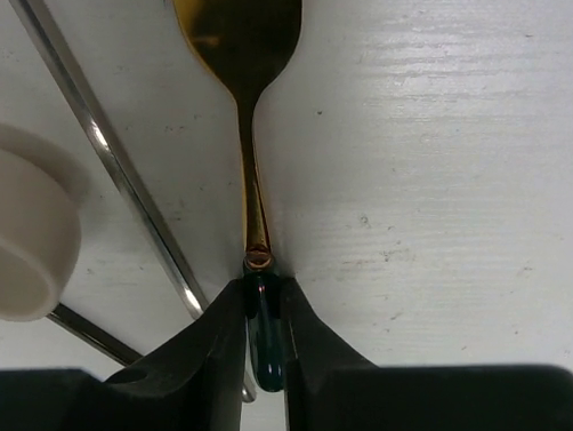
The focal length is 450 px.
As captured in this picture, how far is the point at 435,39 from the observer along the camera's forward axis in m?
0.091

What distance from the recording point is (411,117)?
0.340 ft

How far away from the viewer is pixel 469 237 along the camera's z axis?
0.430 feet

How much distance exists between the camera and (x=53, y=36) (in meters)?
0.091

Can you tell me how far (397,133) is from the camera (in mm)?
107

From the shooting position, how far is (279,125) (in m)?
0.105

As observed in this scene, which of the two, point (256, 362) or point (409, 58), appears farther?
point (256, 362)

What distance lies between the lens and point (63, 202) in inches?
4.39

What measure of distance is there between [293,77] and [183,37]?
2.4 cm

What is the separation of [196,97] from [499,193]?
81 millimetres

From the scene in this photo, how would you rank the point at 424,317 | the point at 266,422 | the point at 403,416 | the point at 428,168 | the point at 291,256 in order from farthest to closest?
the point at 266,422 > the point at 424,317 > the point at 291,256 > the point at 428,168 > the point at 403,416

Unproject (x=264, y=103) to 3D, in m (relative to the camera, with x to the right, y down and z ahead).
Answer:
(-0.005, -0.025, 0.101)

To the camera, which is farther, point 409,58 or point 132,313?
point 132,313

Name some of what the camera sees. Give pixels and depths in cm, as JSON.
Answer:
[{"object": "shiny chopstick", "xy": [96, 136], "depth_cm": 10.7}, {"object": "gold fork", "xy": [244, 56], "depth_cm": 9.1}]

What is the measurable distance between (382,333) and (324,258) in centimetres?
5.1

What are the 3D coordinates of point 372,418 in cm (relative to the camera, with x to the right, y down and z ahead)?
(0.6, 1.4, 3.1)

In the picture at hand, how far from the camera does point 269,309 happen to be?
0.471 feet

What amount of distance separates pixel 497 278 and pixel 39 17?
142mm
